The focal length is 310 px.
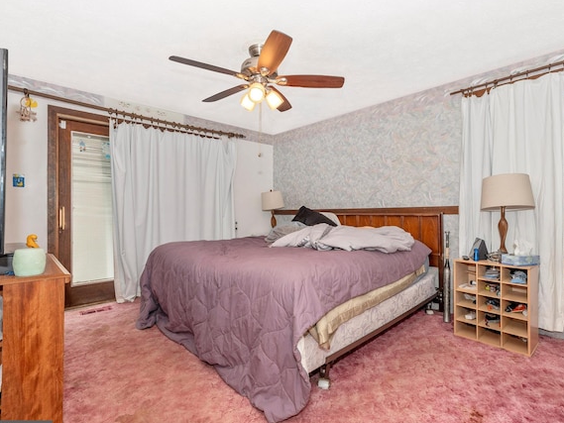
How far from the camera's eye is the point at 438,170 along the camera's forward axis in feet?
11.0

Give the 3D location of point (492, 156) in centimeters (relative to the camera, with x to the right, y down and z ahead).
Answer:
(200, -53, 287)

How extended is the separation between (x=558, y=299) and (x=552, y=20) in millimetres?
2186

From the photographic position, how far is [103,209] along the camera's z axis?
3.90 meters

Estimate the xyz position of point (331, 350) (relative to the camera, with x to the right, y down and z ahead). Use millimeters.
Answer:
(315, 878, 1956)

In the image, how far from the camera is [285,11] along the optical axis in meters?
2.11

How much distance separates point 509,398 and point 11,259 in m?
2.71

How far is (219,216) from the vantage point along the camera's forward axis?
464 centimetres

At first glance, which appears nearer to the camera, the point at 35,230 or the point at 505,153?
the point at 505,153

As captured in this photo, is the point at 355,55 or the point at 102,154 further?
the point at 102,154

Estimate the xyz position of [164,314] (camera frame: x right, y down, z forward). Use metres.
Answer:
(-1.12, 0.98, 3.00)

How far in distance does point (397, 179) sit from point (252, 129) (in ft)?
8.70

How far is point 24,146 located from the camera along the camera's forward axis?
3274 millimetres

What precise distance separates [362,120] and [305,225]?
161 centimetres

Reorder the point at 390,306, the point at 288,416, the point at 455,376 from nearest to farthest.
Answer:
the point at 288,416 → the point at 455,376 → the point at 390,306

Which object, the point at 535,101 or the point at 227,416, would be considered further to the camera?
the point at 535,101

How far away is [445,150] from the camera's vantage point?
3.29 m

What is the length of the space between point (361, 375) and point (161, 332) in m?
1.79

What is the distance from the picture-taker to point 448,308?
2.97 m

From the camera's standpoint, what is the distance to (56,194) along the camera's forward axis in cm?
348

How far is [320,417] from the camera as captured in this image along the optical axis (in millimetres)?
1648

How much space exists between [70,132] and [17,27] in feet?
4.58

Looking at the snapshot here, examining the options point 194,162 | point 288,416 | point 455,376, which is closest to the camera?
point 288,416
